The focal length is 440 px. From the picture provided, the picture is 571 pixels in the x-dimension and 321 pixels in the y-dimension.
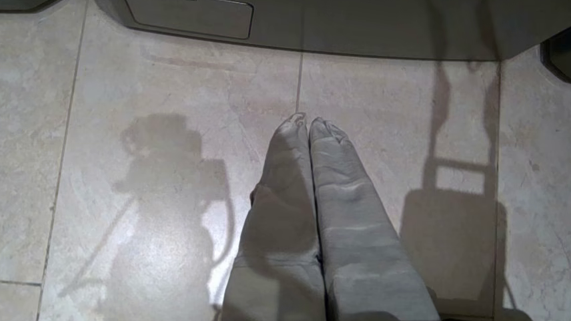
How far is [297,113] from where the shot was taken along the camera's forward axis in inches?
26.50

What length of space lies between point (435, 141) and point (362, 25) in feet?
0.76

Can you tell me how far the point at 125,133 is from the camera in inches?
24.93

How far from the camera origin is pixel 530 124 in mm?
725

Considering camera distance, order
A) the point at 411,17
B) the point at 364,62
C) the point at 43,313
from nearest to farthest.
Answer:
1. the point at 411,17
2. the point at 43,313
3. the point at 364,62

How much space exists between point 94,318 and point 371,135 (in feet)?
1.59

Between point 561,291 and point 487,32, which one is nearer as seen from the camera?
point 487,32

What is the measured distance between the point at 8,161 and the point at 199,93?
288mm

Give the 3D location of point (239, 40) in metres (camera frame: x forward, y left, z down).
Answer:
(0.640, 0.068, -0.176)

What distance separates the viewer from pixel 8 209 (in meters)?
0.60

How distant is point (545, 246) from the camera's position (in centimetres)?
70.4

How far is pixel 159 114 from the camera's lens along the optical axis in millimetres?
644

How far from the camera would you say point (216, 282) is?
24.84 inches

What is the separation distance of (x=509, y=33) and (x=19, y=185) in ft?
2.32

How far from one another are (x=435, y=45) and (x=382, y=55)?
3.15 inches

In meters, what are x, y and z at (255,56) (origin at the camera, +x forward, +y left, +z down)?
(0.674, 0.046, -0.160)

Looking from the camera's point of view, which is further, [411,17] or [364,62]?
[364,62]

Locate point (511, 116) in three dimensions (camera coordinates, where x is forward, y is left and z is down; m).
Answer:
(0.722, -0.365, -0.071)

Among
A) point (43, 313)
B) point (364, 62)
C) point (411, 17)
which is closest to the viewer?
point (411, 17)

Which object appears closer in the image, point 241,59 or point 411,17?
point 411,17

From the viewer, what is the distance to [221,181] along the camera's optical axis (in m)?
0.65

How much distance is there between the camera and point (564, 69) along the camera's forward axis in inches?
28.05

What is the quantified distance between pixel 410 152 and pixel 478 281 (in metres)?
0.22
